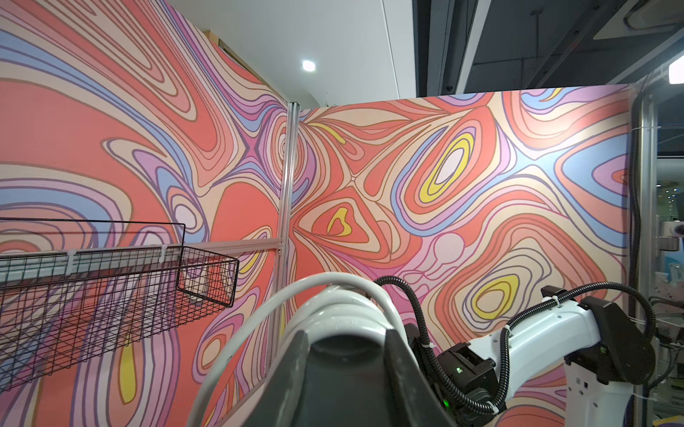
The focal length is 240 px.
[request] How far from the camera would you say the point at (223, 55) is? Use mm. No need to be exact. Reply in plain English.
[reply] The distance from the camera to the point at (223, 55) comes out to 648 millimetres.
[request] How far is the point at (60, 114) away from the point at (407, 274)? Use mm. No need to be exact. Reply in plain English.
[reply] The distance from the point at (60, 114) to the point at (407, 274) is 825 millimetres.
[request] How long would a straight line from the point at (167, 45) to the point at (114, 328) be? Use mm. No need to be exact. Reply in plain English.
[reply] The actual distance between the point at (167, 45) and the point at (114, 328) is close to 543 millimetres.
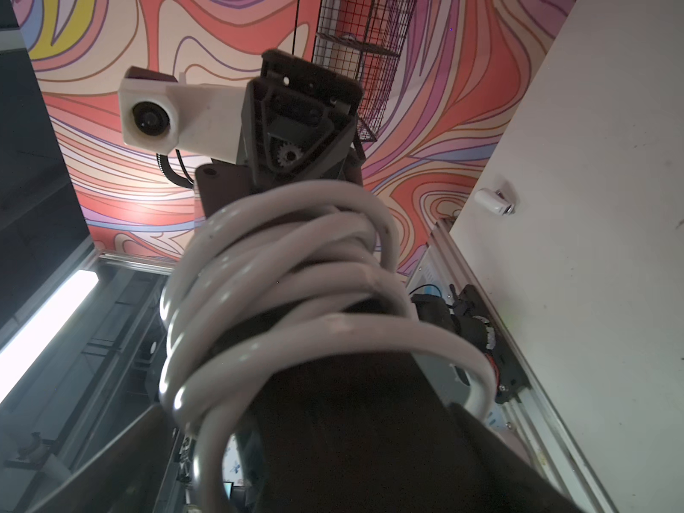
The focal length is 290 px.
[request] How far from the camera would you say the point at (176, 236) is? Use mm. No need to be exact. Reply in plain English.
[reply] The distance from the camera to the point at (176, 236) comes out to 734 millimetres.
[request] How far is the point at (45, 95) away from the point at (563, 82)? Use mm. No need to be exact. Reply in plain English.
[reply] The distance from the point at (45, 95) to the point at (563, 82) is 945 millimetres.
[request] How long would a straight line from the point at (513, 269) to the point at (385, 128) be? Use mm. No need to be exact. Reply in plain English.
[reply] The actual distance between the point at (513, 269) and the point at (385, 128) is close to 357 millimetres.
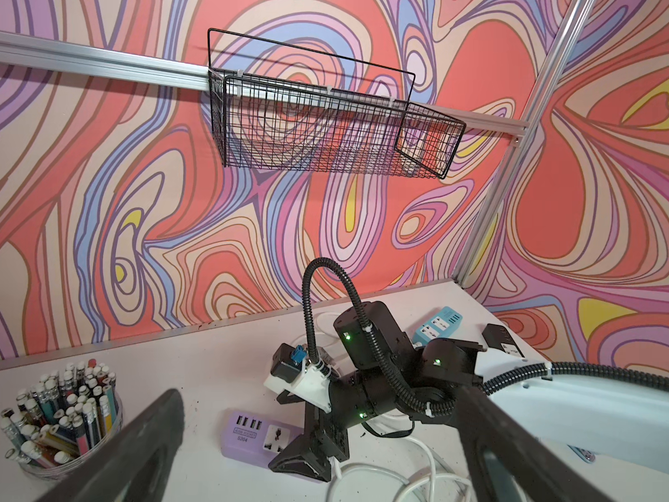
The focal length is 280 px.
[request] How far from the camera would you say the strip at (259, 438) is? Use mm. No need to be exact. Reply in plain English.
[reply] The distance from the camera to the strip at (259, 438) comes out to 412 millimetres.
[request] How far is the strip at (259, 438) away from the point at (120, 447)? Use mm. No need to be exact. Reply in plain English.
[reply] The distance from the strip at (259, 438) to the point at (120, 447) is 409 millimetres.
[request] How long would a straight line from the point at (394, 25) to the point at (581, 326) be? Use mm. No need to be exact. Reply in plain English.
[reply] The actual distance between the point at (394, 25) and the point at (581, 326) is close to 755 millimetres.
